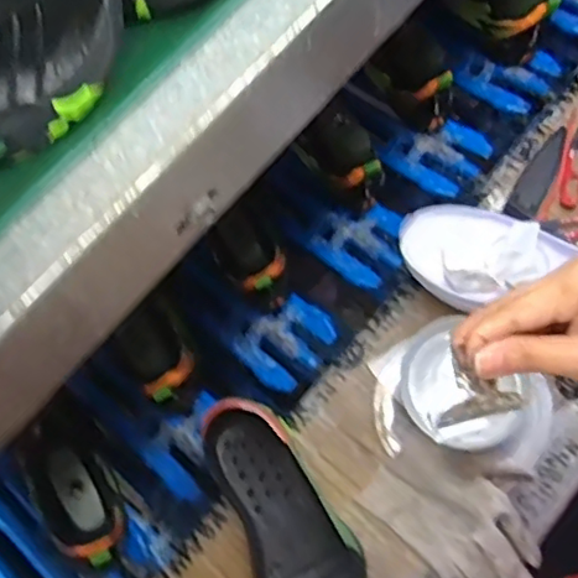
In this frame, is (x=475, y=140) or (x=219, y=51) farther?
(x=475, y=140)

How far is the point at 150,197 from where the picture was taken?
0.356 m

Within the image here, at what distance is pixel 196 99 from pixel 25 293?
12.8 cm

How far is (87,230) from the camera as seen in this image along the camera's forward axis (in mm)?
341

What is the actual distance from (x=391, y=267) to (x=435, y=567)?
0.965 ft

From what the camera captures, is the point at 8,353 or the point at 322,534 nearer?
the point at 8,353

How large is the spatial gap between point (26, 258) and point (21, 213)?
0.025 meters

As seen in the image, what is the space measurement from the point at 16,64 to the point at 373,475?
44.6 centimetres

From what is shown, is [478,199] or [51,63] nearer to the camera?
[51,63]

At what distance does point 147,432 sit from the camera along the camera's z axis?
2.385 ft

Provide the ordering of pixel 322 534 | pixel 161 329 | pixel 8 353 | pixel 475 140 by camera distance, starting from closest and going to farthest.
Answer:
pixel 8 353
pixel 322 534
pixel 161 329
pixel 475 140

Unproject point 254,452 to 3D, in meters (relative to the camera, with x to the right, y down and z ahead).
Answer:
(-0.031, 0.147, 0.642)

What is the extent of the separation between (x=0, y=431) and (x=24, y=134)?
153 millimetres

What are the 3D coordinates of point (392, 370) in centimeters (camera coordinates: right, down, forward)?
(9.9, 7.7, 66.2)

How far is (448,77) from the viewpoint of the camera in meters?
0.712

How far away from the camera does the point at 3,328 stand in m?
0.335

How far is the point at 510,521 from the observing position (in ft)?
1.925

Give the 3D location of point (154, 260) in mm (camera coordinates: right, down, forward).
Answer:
(-73, -16, 384)

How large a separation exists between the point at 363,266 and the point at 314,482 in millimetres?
233

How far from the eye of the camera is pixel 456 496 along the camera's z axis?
609mm

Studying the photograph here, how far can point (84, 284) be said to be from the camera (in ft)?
1.158

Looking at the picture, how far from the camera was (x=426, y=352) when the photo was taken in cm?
62.0

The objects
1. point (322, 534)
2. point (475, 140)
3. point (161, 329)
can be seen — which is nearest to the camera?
point (322, 534)
